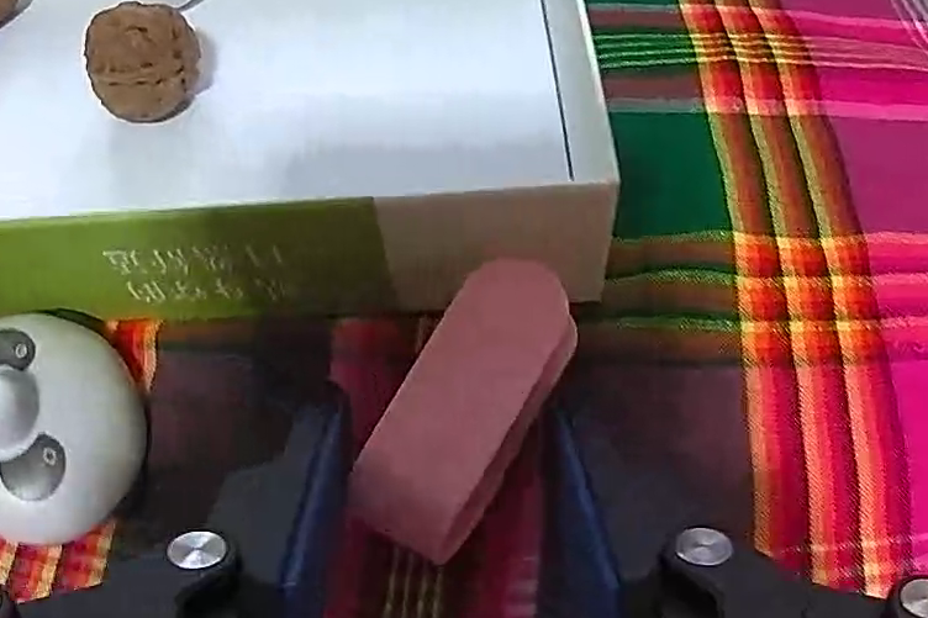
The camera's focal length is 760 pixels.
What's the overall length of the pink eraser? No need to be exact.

50 millimetres.

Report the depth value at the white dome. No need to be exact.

115 millimetres.

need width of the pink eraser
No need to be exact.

20 millimetres.

